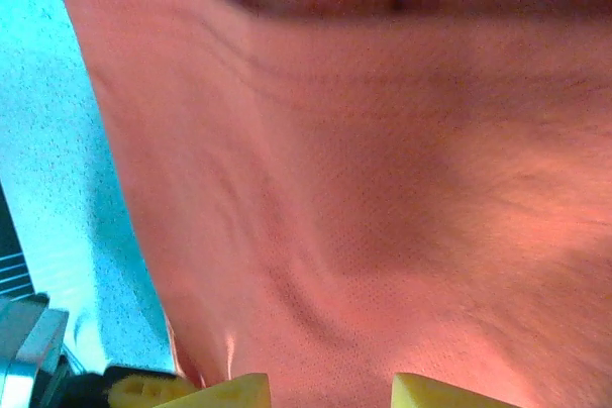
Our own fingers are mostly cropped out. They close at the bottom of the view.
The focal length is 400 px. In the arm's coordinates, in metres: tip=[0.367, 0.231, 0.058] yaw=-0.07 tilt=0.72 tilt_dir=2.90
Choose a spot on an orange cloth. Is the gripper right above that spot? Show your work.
Orange cloth: at (369, 199)
Going straight down, the gripper lands at: (426, 316)
Error right in the picture ≈ -0.023 m
Error up in the picture ≈ 0.036 m
Picture right, in the arm's axes = (cos(yaw), sin(yaw)) = (cos(-0.07), sin(-0.07)) = (0.998, -0.070)
Picture up, in the arm's axes = (-sin(yaw), cos(yaw)) = (0.070, 0.998)
Move = error right · picture right + error up · picture up = -0.023 · (0.998, -0.070) + 0.036 · (0.070, 0.998) = (-0.020, 0.038) m
New position = tip + move = (0.367, 0.231) + (-0.020, 0.038) = (0.347, 0.269) m
Length of the move = √((-0.020)² + 0.038²) = 0.043 m
Lined up (within 0.02 m)? 0.043 ≥ 0.02, so no
